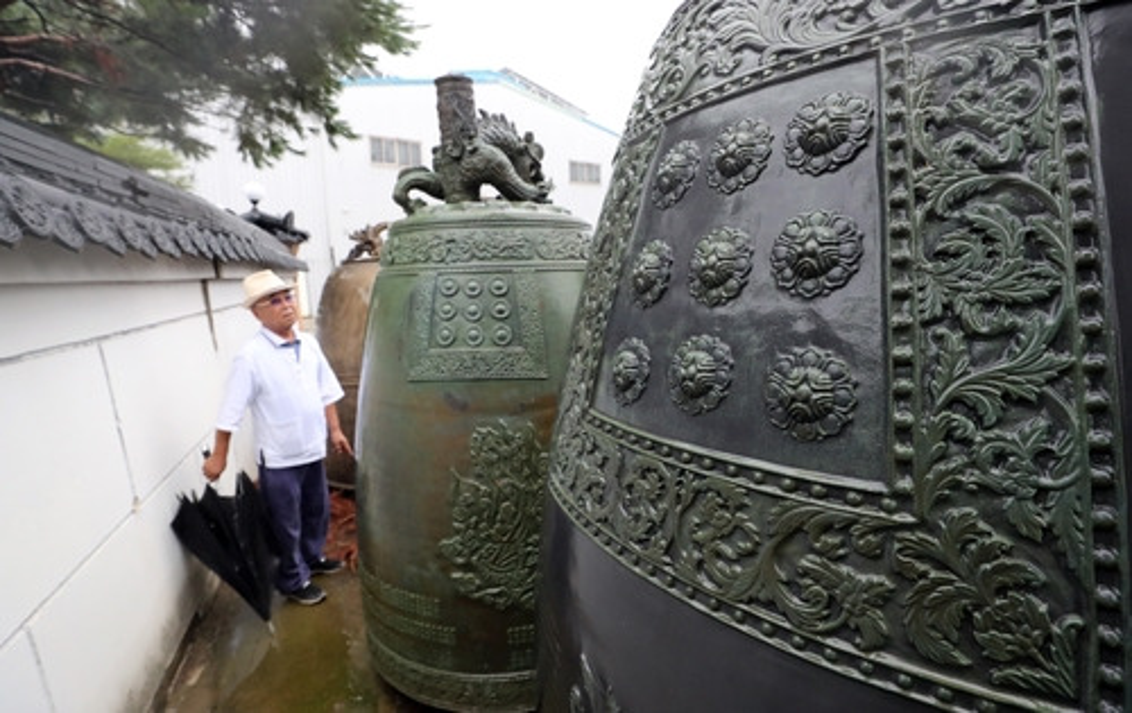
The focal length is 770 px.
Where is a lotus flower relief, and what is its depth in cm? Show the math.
Pixel: (809, 394)
Edge pixels: (789, 354), (832, 433)
Span in the image = √((832 − 789)² + (433 − 354)²) = 90 px
Actual span ≈ 15.7 cm
Depth = focal length × actual span ÷ span in the image = 770 × 15.7 ÷ 90 = 134.3 cm
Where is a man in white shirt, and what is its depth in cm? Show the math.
Pixel: (286, 431)
Edge pixels: (266, 270), (306, 603)
Span in the image = √((306 − 266)² + (603 − 270)²) = 335 px
Actual span ≈ 171.5 cm
Depth = focal length × actual span ÷ span in the image = 770 × 171.5 ÷ 335 = 394.2 cm
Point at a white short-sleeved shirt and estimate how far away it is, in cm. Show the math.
Pixel: (281, 397)
Edge pixels: (270, 331), (293, 465)
Span in the image = √((293 − 270)² + (465 − 331)²) = 136 px
Actual span ≈ 68.4 cm
Depth = focal length × actual span ÷ span in the image = 770 × 68.4 ÷ 136 = 387.3 cm
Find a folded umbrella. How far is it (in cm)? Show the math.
Pixel: (232, 539)
Edge pixels: (204, 487), (270, 619)
Span in the image = √((270 − 204)² + (619 − 487)²) = 148 px
Actual span ≈ 72.1 cm
Depth = focal length × actual span ÷ span in the image = 770 × 72.1 ÷ 148 = 375.1 cm
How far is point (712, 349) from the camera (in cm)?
145.3
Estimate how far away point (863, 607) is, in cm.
128.8
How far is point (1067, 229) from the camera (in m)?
1.227
